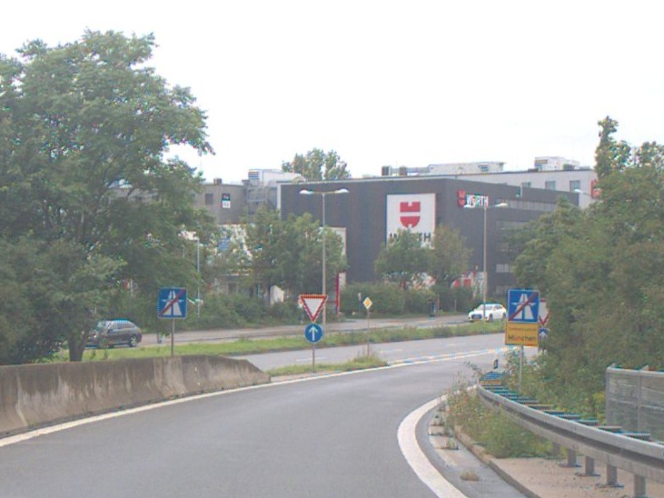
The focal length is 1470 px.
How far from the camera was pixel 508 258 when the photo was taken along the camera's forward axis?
40655 mm

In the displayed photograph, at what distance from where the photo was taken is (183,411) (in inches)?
1148

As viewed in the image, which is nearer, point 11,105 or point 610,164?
point 610,164

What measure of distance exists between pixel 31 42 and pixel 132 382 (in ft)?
40.2

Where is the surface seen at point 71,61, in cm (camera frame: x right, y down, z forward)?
(-726, -498, 4075)

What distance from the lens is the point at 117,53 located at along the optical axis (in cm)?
3952

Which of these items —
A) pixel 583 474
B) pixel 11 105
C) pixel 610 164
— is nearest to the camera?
pixel 583 474

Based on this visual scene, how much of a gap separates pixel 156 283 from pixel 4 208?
22.6 ft

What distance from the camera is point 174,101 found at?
4062cm

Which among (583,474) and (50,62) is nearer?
(583,474)

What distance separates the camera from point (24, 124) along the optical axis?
4252 cm

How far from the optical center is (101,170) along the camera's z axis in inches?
1745

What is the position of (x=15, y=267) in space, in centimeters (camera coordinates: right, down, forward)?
(-714, 38, 3269)

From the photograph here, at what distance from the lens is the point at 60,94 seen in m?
38.6

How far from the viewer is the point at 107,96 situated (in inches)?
1564

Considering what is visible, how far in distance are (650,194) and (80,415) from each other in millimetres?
17628

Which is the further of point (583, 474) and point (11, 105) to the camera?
point (11, 105)

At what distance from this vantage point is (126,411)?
28500 millimetres

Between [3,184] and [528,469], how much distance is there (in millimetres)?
22147

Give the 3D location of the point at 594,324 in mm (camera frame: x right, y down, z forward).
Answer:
(5112, 1429, 29317)

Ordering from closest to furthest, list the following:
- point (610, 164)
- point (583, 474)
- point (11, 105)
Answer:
point (583, 474)
point (610, 164)
point (11, 105)

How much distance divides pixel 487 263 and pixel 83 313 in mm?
12267

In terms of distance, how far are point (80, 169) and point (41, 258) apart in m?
4.08
